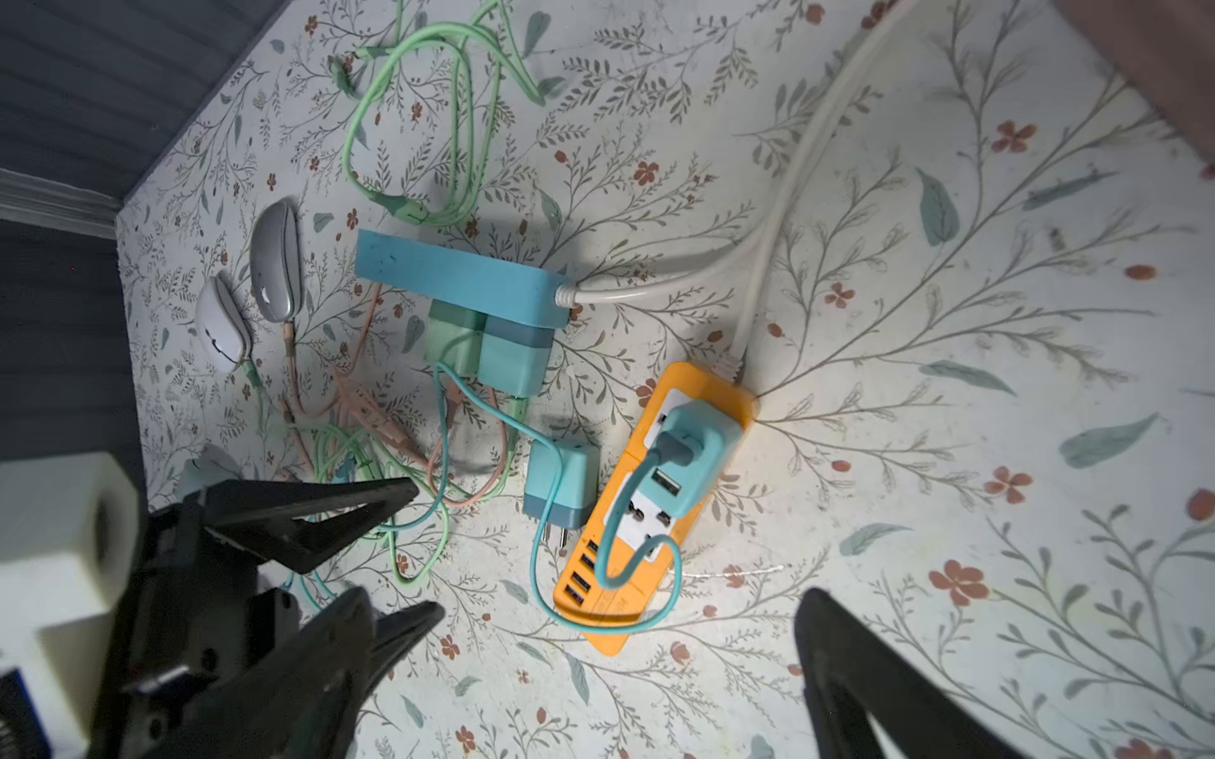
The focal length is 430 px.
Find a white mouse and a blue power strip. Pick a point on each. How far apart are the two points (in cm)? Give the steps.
White mouse: pixel (222, 330), depth ~ 44.7 cm
Blue power strip: pixel (459, 276), depth ~ 25.9 cm
Difference in the image plane ~ 30.7 cm
Depth difference = 44.7 - 25.9 = 18.8 cm
Total distance = sqrt(difference in the image plane**2 + depth difference**2) = sqrt(30.7**2 + 18.8**2) = 36.0 cm
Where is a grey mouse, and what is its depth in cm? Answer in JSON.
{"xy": [276, 262], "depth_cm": 40.0}
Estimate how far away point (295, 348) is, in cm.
42.5
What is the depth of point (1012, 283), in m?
0.18
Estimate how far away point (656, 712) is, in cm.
25.7
